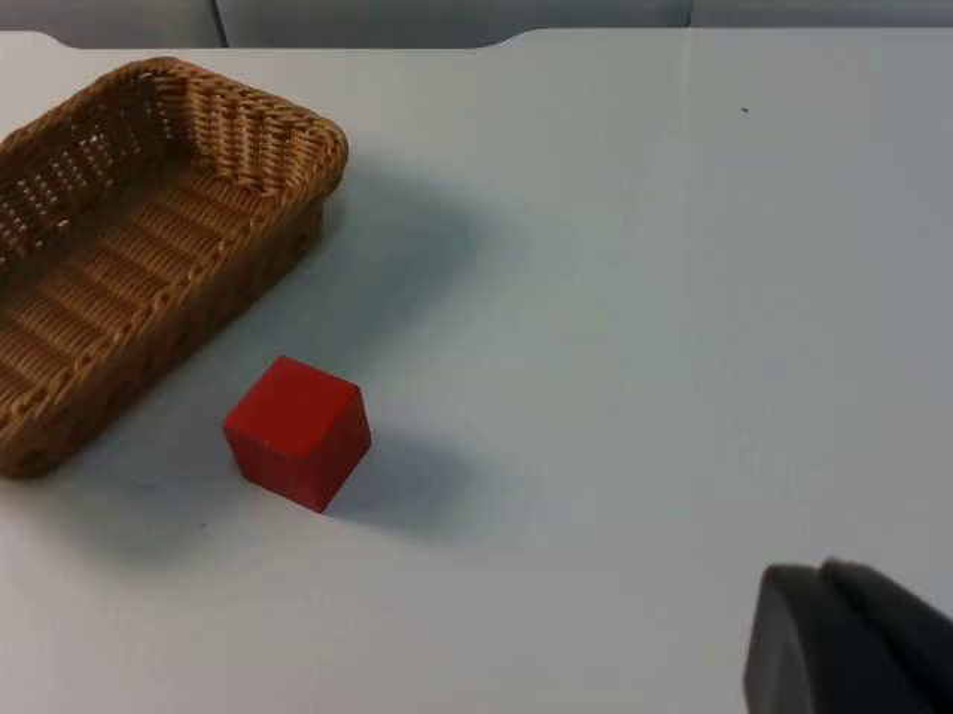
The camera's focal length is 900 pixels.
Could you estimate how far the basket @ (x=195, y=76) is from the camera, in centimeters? 60.8cm
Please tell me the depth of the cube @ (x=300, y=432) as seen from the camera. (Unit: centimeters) 43.6cm
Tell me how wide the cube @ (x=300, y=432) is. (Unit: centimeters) 7.3cm
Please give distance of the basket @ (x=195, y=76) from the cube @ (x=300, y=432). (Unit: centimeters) 30.3cm
